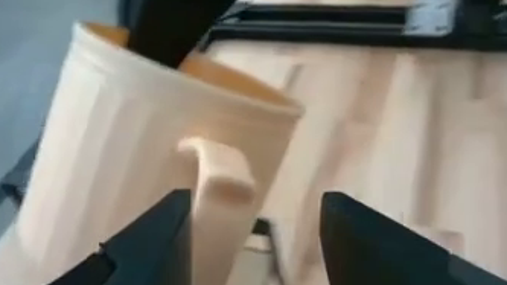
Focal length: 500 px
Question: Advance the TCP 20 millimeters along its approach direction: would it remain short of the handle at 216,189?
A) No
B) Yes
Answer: B

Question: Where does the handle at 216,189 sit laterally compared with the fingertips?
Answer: Left: 9 millimeters.

